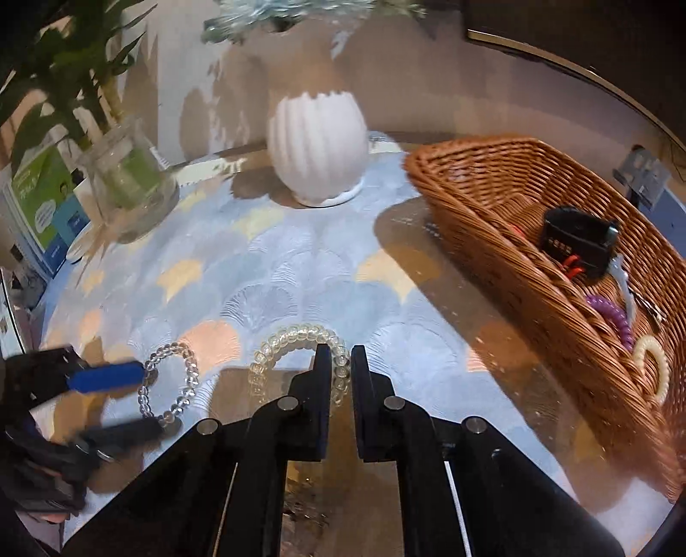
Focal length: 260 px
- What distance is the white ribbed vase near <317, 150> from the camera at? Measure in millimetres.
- Somewhere near 190 mm.
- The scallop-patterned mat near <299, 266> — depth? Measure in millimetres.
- 199 mm.
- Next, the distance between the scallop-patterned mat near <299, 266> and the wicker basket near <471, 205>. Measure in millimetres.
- Around 130 mm.
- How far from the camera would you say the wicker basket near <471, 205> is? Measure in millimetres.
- Its depth is about 115 mm.
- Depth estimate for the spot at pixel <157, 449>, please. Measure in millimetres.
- 115 mm, roughly.
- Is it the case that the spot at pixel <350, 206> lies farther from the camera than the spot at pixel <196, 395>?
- Yes
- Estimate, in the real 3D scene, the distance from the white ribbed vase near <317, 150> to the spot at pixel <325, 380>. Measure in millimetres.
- I'd say 173 mm.
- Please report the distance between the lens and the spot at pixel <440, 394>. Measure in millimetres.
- Close to 124 mm.
